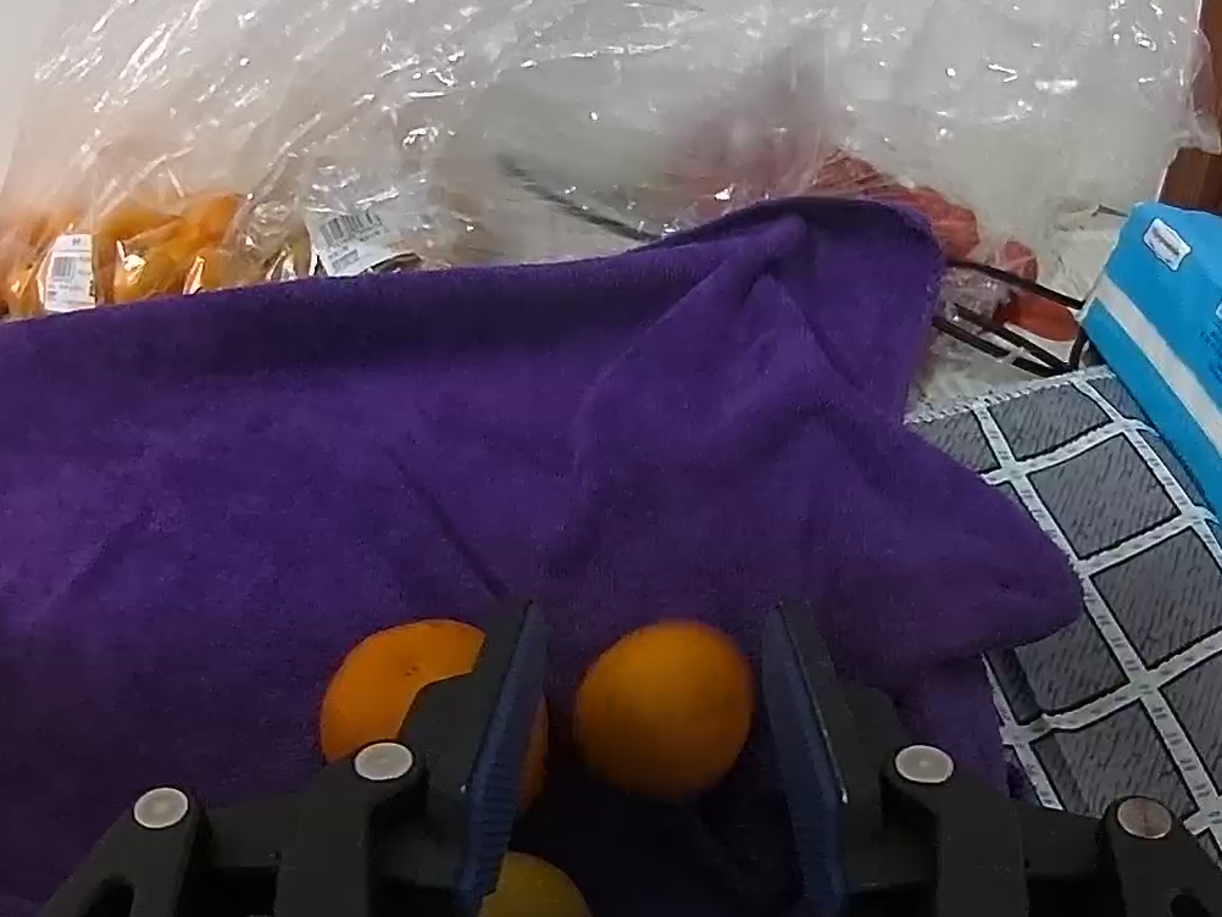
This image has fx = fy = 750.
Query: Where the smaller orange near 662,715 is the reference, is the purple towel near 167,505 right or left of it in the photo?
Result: left
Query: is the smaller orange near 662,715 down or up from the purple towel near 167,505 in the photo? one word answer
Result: down
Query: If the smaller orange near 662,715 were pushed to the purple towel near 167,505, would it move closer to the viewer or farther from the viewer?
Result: farther
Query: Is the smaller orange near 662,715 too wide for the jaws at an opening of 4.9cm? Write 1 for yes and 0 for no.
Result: 0
